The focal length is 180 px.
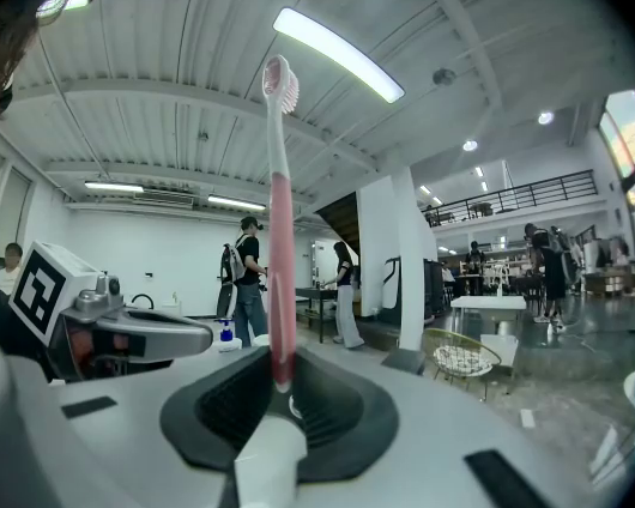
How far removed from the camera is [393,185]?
2452 millimetres

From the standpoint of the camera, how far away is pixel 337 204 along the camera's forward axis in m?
3.862

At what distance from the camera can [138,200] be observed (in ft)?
8.266

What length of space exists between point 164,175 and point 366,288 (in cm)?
380.0

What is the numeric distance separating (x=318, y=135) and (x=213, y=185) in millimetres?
1936

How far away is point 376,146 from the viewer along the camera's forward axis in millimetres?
2368

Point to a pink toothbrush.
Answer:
(277, 218)

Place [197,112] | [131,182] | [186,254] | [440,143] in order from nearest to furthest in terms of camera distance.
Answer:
1. [197,112]
2. [440,143]
3. [131,182]
4. [186,254]

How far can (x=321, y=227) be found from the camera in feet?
16.256

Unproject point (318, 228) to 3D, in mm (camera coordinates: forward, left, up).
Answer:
(4972, -22, 711)

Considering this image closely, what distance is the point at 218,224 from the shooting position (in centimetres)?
402.2

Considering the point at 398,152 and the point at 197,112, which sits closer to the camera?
the point at 197,112

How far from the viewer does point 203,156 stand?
2192 millimetres

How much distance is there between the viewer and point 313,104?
5.418 feet

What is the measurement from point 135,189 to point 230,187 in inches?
66.11

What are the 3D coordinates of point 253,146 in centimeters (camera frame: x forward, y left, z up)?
(221.4, 84.8, 151.1)

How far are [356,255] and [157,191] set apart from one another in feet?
16.690

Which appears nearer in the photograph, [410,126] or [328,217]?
[410,126]
